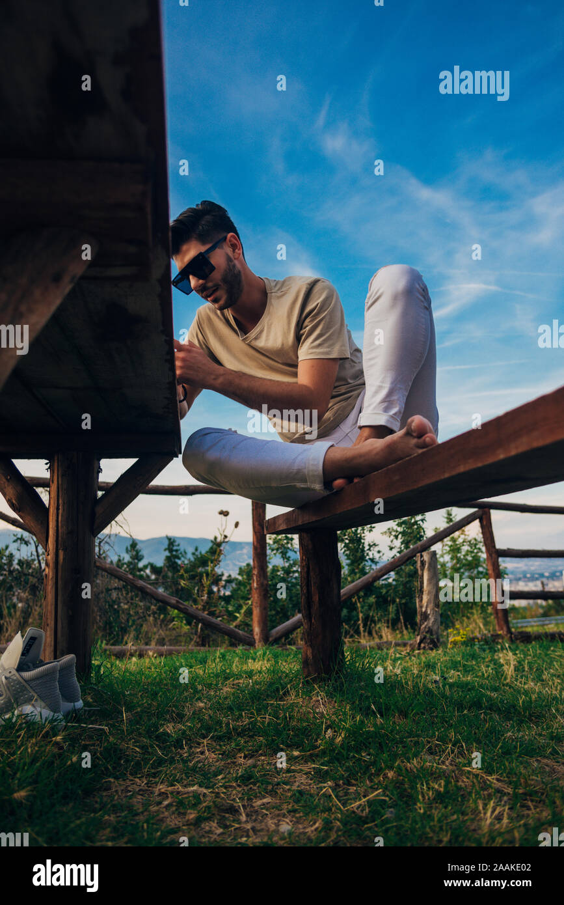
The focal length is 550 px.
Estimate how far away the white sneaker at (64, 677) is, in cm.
239.3
